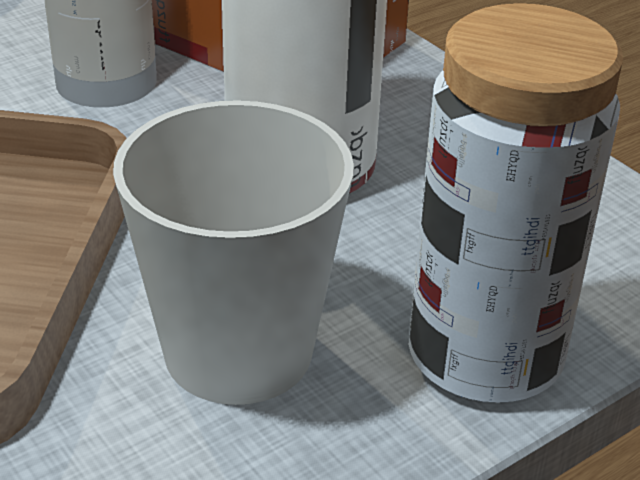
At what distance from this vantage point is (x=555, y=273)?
0.393 m

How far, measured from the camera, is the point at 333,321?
46.7 cm

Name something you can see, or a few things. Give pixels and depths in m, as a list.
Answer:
- cup (235,281): 0.381 m

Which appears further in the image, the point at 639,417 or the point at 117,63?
the point at 117,63

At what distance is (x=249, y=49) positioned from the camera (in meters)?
0.480

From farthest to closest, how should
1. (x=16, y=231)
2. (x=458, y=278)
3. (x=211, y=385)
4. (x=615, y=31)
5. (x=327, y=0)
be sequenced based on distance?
1. (x=615, y=31)
2. (x=16, y=231)
3. (x=327, y=0)
4. (x=211, y=385)
5. (x=458, y=278)

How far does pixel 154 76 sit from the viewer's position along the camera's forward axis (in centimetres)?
60.2

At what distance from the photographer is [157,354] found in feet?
1.476

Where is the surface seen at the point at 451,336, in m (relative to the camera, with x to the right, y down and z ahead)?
(0.047, 0.034, 0.415)

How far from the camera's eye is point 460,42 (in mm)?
367

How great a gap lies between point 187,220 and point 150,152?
0.037 meters

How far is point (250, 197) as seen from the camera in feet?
1.465

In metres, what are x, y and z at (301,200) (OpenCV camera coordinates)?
(-0.007, -0.015, 0.437)

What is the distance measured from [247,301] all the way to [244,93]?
0.443 feet

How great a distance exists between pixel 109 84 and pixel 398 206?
0.161 m

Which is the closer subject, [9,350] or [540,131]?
[540,131]

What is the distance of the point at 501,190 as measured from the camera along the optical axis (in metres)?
0.370

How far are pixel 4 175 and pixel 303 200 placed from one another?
0.557 feet
